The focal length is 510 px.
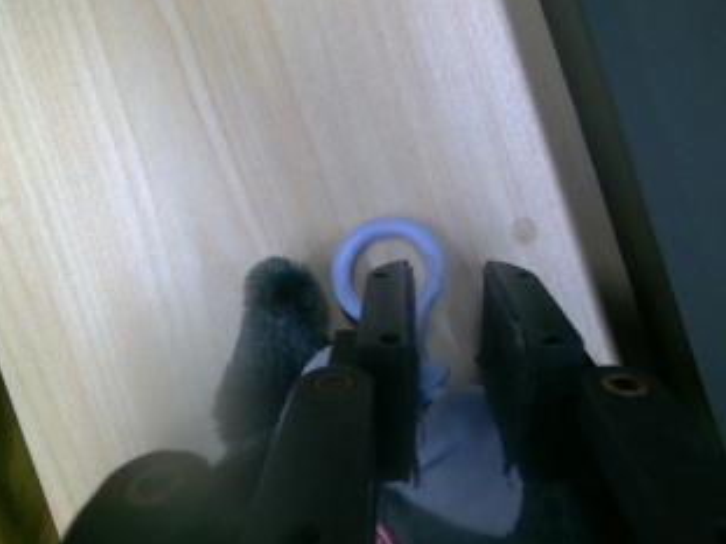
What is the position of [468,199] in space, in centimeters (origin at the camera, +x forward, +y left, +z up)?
(12.4, -2.6, 1.8)

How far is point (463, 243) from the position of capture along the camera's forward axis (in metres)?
0.125

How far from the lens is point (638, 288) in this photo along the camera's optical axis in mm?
117

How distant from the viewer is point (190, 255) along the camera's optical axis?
140mm

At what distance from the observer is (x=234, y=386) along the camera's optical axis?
136 mm

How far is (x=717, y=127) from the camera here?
0.112m

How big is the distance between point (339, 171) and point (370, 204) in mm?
11

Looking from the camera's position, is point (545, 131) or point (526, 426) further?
point (545, 131)

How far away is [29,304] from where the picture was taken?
0.492 feet

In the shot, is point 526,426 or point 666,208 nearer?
point 526,426

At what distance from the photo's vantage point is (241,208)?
13.6 cm

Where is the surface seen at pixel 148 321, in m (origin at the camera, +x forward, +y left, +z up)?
(0.143, 0.058, -0.013)

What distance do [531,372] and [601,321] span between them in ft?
0.186

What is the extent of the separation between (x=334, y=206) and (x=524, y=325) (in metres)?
0.067

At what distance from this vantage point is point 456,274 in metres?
0.126

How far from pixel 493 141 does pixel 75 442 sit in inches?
5.60

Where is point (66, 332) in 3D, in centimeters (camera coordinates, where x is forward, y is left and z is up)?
(14.8, 8.3, -1.7)

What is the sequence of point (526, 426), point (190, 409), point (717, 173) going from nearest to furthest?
point (526, 426) → point (717, 173) → point (190, 409)

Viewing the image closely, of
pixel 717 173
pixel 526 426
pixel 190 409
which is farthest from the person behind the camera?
pixel 190 409

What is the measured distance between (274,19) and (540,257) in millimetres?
91

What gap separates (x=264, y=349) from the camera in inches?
4.41

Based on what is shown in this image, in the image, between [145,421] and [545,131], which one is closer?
[545,131]
